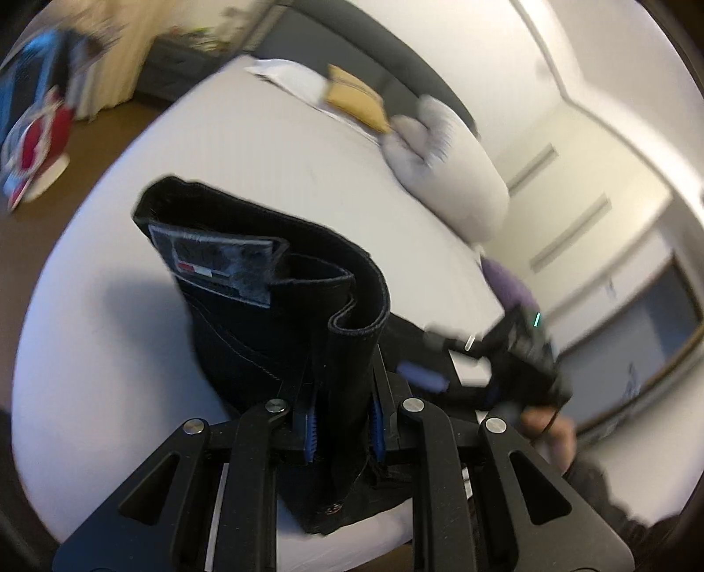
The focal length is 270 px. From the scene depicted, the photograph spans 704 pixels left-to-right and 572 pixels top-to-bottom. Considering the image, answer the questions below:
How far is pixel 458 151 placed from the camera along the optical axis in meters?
1.01

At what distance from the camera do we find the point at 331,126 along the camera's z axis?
1105 mm

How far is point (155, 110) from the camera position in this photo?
115.2 cm

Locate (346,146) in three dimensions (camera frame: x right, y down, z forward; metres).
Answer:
(0.000, -0.597, 1.036)

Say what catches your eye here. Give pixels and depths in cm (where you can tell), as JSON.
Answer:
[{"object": "yellow cushion", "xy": [357, 99], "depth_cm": 116.4}, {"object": "white bed", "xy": [220, 145], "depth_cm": 46.7}, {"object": "black pants", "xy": [282, 308]}, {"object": "brown floor", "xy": [88, 132]}]

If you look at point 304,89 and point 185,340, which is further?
point 304,89

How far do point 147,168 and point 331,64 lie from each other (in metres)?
1.49

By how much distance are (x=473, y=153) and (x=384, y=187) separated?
0.49 m

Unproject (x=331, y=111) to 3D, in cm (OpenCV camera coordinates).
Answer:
(-7.8, -90.1, 117.3)

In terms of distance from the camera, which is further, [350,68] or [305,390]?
[350,68]

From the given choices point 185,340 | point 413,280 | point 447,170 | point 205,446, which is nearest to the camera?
point 205,446

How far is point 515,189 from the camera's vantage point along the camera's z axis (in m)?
2.25

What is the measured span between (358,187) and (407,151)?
0.64 metres

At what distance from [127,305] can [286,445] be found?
24.9 centimetres

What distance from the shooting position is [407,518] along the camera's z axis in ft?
0.81

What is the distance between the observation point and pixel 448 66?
4.551 ft

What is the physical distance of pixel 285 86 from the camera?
1.02m

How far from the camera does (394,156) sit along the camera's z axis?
1.27 meters
